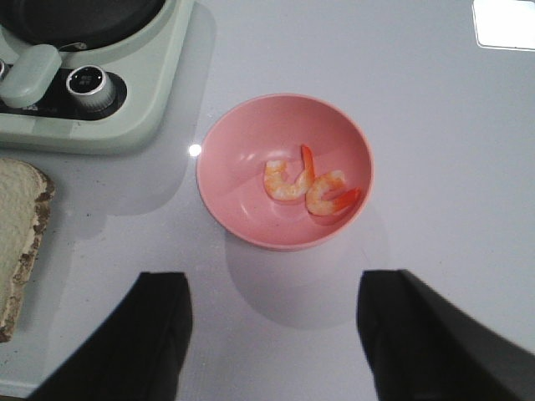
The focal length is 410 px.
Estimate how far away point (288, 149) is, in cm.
36.9
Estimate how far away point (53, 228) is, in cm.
36.1
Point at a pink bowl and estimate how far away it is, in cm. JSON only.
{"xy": [266, 129], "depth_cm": 35.5}
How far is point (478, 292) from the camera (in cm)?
32.5
